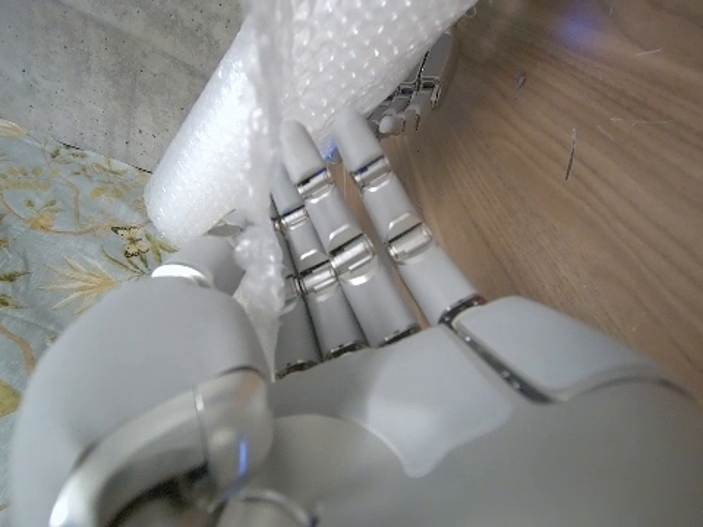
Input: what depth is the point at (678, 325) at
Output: Roughly 17.1 centimetres from the viewpoint.
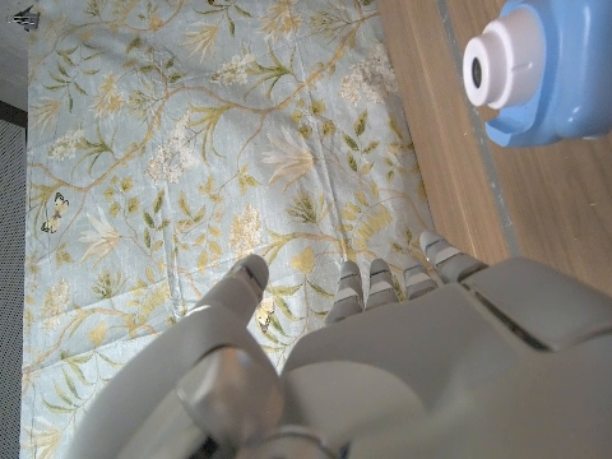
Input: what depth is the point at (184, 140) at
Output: Roughly 61.9 centimetres from the viewpoint.
